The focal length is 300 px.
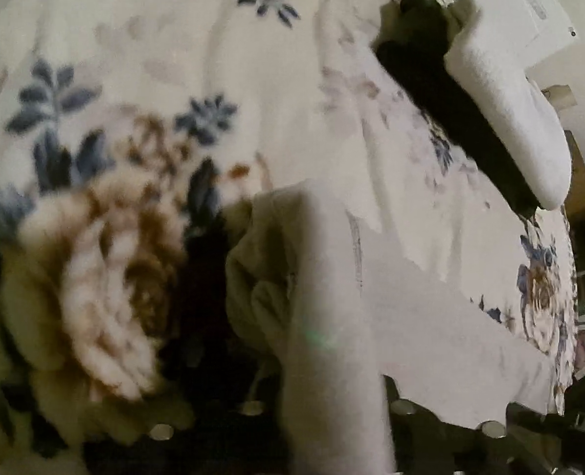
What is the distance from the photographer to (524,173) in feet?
0.87

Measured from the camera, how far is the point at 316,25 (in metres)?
0.20

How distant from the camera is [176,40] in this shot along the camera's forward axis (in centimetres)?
13.7

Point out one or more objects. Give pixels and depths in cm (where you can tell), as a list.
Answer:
- floral bedspread [165,86]: 12.9 cm
- small pale grey-white garment [350,311]

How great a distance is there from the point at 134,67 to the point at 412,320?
0.21m

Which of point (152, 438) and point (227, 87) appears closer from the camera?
point (152, 438)

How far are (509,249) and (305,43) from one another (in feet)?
0.97

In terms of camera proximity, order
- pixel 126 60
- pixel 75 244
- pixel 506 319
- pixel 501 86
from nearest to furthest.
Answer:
pixel 75 244
pixel 126 60
pixel 501 86
pixel 506 319

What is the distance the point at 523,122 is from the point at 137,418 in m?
0.38

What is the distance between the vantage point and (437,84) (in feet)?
0.77

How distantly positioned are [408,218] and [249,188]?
0.11 metres

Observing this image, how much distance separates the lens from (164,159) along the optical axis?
0.402ft

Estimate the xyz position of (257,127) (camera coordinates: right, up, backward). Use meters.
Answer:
(-0.019, 0.059, -0.151)

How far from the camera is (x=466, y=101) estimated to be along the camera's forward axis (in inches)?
9.26

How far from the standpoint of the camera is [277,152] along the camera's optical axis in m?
0.15

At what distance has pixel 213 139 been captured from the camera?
0.14 metres

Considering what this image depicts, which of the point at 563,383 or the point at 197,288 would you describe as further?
the point at 563,383

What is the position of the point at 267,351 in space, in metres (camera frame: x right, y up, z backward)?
(-0.011, -0.046, -0.114)
